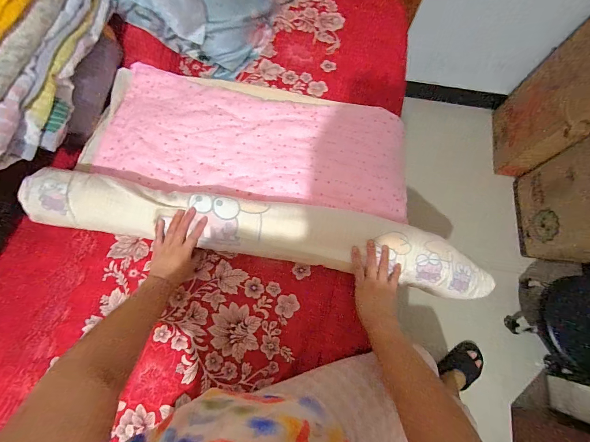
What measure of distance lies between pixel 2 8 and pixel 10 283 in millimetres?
524

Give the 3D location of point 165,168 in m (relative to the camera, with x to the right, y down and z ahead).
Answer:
(-0.315, -0.128, 0.699)

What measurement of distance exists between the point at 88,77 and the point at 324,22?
25.15 inches

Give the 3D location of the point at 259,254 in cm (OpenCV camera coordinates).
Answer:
(-7.5, 7.2, 61.5)

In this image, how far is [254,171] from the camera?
0.702 metres

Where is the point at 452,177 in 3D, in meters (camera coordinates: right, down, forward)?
(0.750, -0.206, 1.372)

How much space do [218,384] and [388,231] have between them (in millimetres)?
471

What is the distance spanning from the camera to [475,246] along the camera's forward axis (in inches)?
49.88

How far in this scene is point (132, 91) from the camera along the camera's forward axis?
75.1cm

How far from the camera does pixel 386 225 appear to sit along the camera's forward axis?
60.7 cm

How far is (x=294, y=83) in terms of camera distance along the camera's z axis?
791 mm

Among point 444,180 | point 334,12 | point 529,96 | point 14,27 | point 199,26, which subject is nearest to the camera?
point 14,27

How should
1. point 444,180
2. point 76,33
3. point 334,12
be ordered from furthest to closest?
point 444,180, point 334,12, point 76,33

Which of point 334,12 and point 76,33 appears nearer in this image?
point 76,33

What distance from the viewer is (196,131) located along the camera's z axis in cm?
72.6

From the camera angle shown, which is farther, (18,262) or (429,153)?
(429,153)

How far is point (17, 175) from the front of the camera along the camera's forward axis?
597mm

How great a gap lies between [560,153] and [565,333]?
0.601 m

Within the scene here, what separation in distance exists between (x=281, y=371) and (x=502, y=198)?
1150mm

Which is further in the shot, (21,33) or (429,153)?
(429,153)

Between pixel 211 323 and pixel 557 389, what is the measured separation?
3.578ft

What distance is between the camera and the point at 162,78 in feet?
2.496

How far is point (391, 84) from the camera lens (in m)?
0.806
